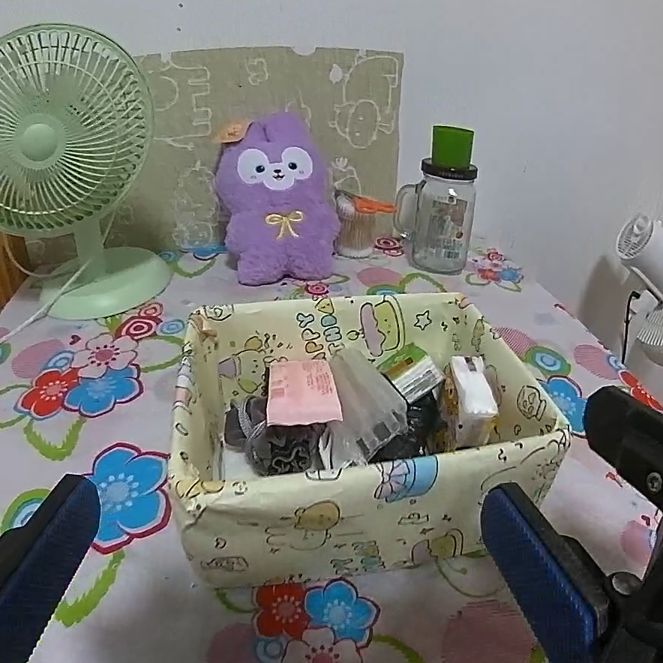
- To get the pale yellow fabric basket at (x=404, y=511) over to the green desk fan, would it have to move closer to the camera or farther from the camera?
= farther
- Going by the photo, to move the green desk fan to where the pale yellow fabric basket at (x=404, y=511) is, would you go right or left?
= right
- The pink packet is the target. Which way does the green desk fan have to move in the image to reach it, right or left?
= right
- From the camera's view, to reach the purple plush bunny, which way must the pale yellow fabric basket at (x=404, y=511) travel horizontally?
= left
- Seen from the camera, does the purple plush bunny have to move closer or farther to get over to the green desk fan?
= closer
- Assuming the green lid stays put, should the pale yellow fabric basket at (x=404, y=511) be carried down or up in the picture to reach it?
= up
- Based on the image, is the purple plush bunny more than 0.3 meters across?
= No.
